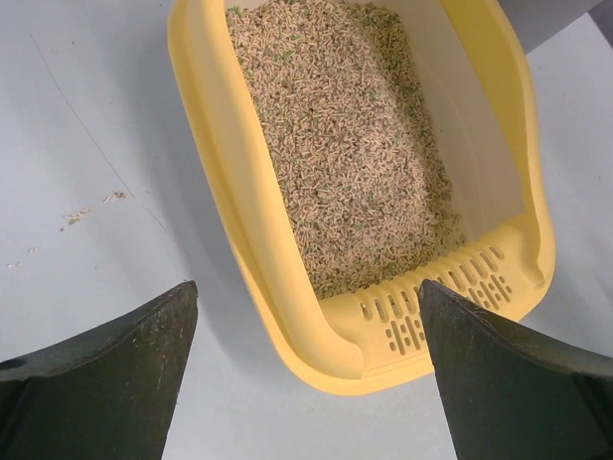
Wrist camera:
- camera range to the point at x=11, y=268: 32 centimeters
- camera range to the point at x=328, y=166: 37 centimeters
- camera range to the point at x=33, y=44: 36 centimeters
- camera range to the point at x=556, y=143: 49 centimeters
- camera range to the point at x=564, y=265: 45 centimeters
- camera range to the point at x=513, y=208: 35 centimeters
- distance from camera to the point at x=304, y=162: 37 centimeters
